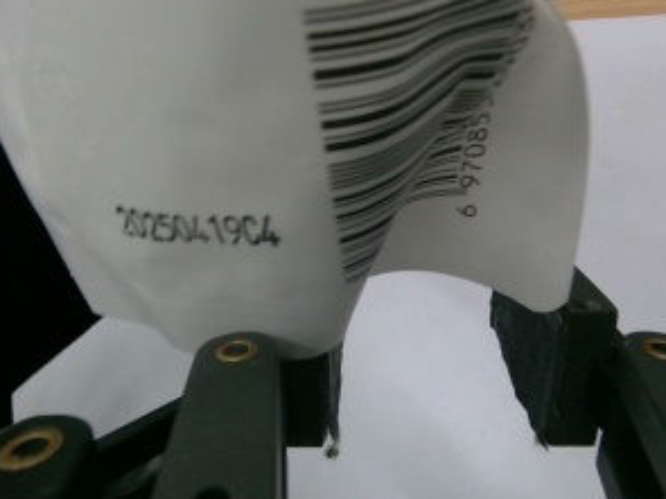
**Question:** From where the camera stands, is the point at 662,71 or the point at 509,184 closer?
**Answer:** the point at 509,184

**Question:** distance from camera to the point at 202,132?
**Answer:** ~58 mm

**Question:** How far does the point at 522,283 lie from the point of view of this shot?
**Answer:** ~73 mm

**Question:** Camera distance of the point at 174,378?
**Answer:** ~296 mm

